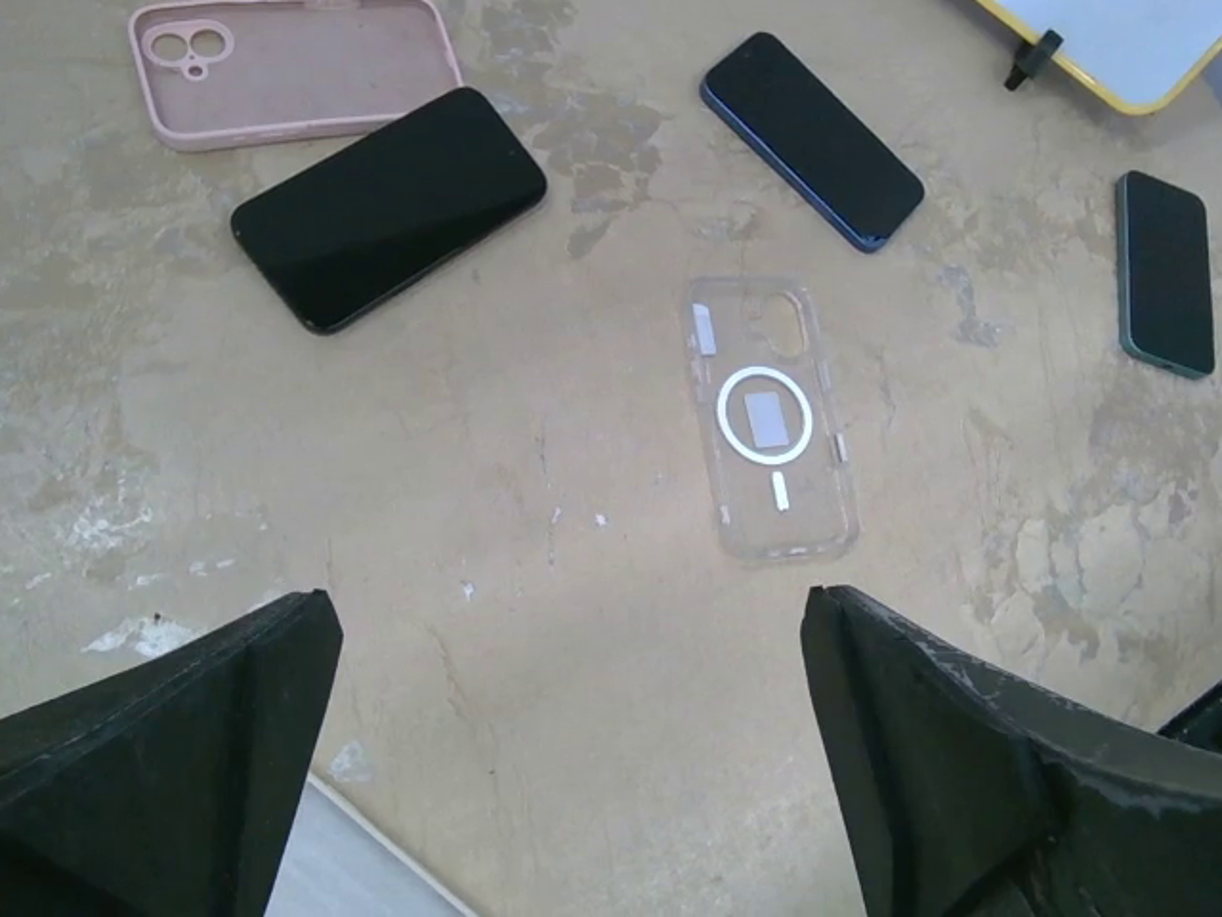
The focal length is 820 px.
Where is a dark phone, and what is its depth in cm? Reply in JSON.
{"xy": [415, 191], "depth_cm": 40.4}
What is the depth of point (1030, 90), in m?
0.579
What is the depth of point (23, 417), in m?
0.332
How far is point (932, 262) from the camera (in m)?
0.502
